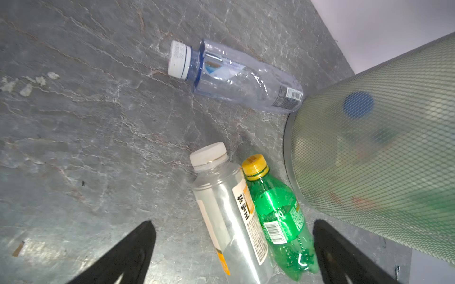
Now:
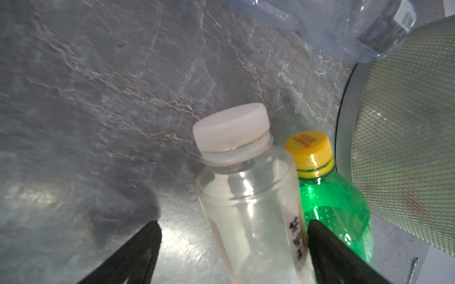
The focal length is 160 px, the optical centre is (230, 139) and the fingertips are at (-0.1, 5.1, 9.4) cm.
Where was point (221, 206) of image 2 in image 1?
[203, 189]
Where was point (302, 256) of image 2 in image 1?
[248, 218]
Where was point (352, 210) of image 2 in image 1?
[282, 196]
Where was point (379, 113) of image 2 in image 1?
[304, 140]
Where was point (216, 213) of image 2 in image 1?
[201, 193]
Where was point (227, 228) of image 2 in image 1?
[207, 202]
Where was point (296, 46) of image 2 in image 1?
[246, 108]
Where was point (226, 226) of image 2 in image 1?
[207, 200]
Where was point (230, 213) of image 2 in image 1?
[208, 191]
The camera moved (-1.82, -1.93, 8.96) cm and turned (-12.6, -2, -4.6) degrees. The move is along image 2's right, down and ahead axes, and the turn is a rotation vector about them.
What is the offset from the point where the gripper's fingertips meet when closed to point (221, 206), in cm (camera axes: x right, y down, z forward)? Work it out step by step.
In image 1: (203, 189)
Lens distortion: small
Without the rotation = (203, 189) rotated by (12.6, 2, 4.6) degrees = (207, 150)
Shift in y = 150 - 206 = -56 px
Pixels from centre = 150 - 139 = 11 px
Depth = (focal length · move down - pixels from centre · move ahead) / shift = (160 · (-1.93) - 11 · 8.96) / (-56) = (-308.8 - 98.56) / (-56) = -407.36 / (-56) = 7.3 cm
Right of the camera ≈ -0.4 cm
Down from the camera ≈ 2.8 cm
From the fingertips = (right, down, depth) - fingertips = (-0.4, 2.8, 7.3) - (-0.1, 5.1, 9.4) = (-0.3, -2.3, -2.1) cm
Would the fingertips close on that exact spot? no
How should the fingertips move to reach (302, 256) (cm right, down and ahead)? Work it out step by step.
In image 1: (248, 218)
Lens distortion: small
Without the rotation = (248, 218) rotated by (12.6, 2, 4.6) degrees = (247, 179)
Shift in y = 179 - 256 = -77 px
Pixels from centre = 179 - 139 = 40 px
Depth = (focal length · move down - pixels from centre · move ahead) / shift = (160 · (-1.93) - 40 · 8.96) / (-77) = (-308.8 - 358.4) / (-77) = -667.2 / (-77) = 8.7 cm
Right of the camera ≈ 3.9 cm
Down from the camera ≈ 5.9 cm
From the fingertips = (right, down, depth) - fingertips = (3.9, 5.9, 8.7) - (-0.1, 5.1, 9.4) = (4.0, 0.8, -0.7) cm
Would the fingertips close on that exact spot? maybe
